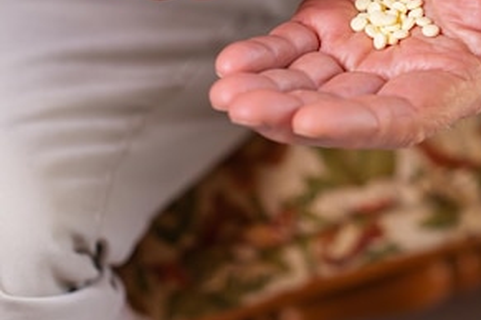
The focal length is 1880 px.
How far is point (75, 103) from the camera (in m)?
1.135
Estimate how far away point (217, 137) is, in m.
1.243
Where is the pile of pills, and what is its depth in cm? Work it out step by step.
Pixel: (390, 15)
Endpoints: (354, 5), (437, 25)
Size in pixels = sqrt((437 - 354)^2 + (25 - 5)^2) = 85 px
True size ≈ 4.8 cm
Depth = focal length * true size / size in pixels = 1880 * 4.8 / 85 = 106.2 cm
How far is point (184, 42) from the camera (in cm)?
119.6
